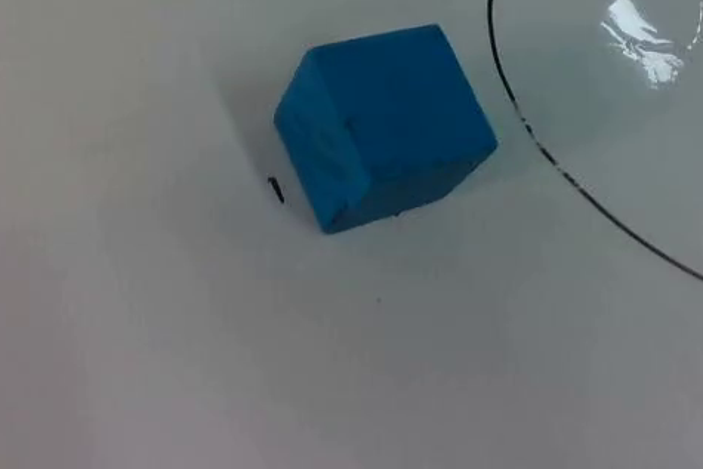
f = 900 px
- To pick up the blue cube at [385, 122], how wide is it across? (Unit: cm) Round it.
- 7 centimetres
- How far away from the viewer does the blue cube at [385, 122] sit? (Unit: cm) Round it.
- 28 centimetres
